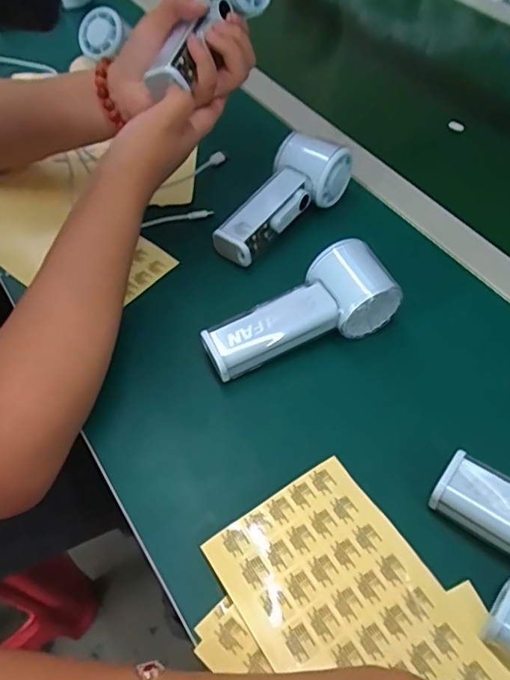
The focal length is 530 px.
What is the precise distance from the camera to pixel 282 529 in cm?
32.6

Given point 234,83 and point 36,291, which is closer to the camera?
point 36,291

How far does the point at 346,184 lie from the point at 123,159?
0.24m

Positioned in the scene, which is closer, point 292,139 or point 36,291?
point 36,291

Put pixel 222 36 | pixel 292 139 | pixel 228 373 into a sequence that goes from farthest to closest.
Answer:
pixel 292 139, pixel 222 36, pixel 228 373

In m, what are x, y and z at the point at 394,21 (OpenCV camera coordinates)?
(0.275, -0.626, 1.042)

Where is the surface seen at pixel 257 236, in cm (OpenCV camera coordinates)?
(0.2, -9.2, 47.2)

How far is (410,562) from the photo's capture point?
31.7cm

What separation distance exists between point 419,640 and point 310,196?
0.36 m

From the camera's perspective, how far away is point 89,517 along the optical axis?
0.56 m

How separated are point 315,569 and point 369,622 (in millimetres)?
40

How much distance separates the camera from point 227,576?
1.028 ft

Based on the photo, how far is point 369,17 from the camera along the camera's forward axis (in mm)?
1109

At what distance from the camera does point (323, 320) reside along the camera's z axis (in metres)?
0.40

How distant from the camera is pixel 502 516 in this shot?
0.31 meters

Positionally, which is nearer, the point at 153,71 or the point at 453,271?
the point at 153,71

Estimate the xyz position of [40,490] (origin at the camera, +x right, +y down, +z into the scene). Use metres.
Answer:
(-0.141, 0.100, 0.350)

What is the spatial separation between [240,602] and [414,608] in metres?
0.10

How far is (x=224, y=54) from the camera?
429mm

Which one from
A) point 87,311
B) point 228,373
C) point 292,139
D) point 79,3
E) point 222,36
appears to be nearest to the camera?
point 87,311

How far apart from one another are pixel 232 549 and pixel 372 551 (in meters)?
0.08

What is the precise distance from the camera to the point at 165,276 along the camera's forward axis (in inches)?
18.52

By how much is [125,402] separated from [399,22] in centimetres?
99.5
